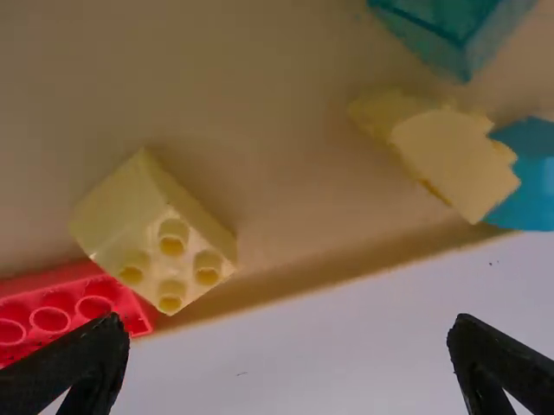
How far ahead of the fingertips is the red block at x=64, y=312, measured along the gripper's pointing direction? around 22 millimeters
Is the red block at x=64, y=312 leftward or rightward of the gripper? left
